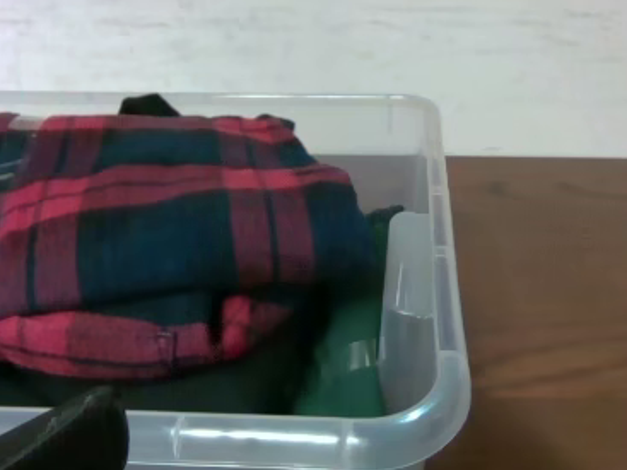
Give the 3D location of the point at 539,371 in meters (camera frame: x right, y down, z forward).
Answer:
(0.137, 0.084, 0.321)

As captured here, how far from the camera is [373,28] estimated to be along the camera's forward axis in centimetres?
54.7

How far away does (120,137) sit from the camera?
0.866 ft

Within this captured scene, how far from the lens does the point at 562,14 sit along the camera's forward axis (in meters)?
0.508

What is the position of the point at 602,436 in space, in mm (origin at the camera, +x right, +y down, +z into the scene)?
(154, 109, 277)

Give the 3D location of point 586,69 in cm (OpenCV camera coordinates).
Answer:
(27.8, -17.0, 52.9)

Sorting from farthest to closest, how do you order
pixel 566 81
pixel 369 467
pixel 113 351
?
1. pixel 566 81
2. pixel 113 351
3. pixel 369 467

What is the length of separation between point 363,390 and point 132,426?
11.8cm

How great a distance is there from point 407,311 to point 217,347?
7.7 centimetres

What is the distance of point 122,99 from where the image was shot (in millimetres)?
377

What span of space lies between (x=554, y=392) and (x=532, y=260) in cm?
13.8

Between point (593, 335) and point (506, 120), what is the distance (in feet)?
0.976

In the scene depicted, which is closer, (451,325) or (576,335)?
(451,325)

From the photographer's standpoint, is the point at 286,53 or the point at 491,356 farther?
the point at 286,53

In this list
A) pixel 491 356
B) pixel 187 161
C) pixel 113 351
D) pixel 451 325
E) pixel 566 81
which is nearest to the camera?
pixel 451 325

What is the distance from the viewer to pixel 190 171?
9.32 inches

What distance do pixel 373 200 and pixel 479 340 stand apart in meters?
0.120

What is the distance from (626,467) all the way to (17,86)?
0.667 metres

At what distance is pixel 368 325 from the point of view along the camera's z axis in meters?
0.259

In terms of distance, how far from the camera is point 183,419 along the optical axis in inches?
5.61

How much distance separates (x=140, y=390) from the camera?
204 mm

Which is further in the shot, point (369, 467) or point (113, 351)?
point (113, 351)

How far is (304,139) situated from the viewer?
1.234 feet
